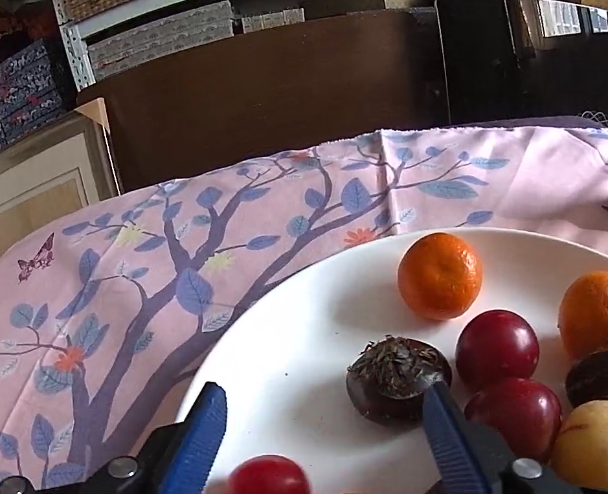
**Pick the farther one: the surface at [287, 386] or the surface at [602, 49].**
surface at [602, 49]

**Pick the farther one: the surface at [480, 92] or the surface at [219, 266].**
surface at [480, 92]

**Pick the farther one: the surface at [434, 407] or the surface at [476, 8].**
surface at [476, 8]

**Guess how far the surface at [546, 364] is from the lens. Report lengths in cm.**
16.4

